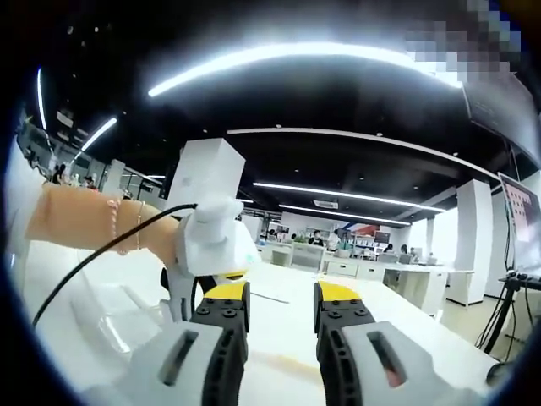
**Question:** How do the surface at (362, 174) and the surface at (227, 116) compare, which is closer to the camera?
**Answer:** the surface at (227, 116)

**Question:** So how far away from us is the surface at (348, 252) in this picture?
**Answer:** approximately 308 centimeters

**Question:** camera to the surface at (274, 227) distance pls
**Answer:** approximately 509 centimeters

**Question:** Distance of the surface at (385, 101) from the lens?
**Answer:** approximately 176 centimeters

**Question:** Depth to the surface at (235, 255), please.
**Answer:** approximately 14 centimeters

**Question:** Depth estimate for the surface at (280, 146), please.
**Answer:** approximately 343 centimeters

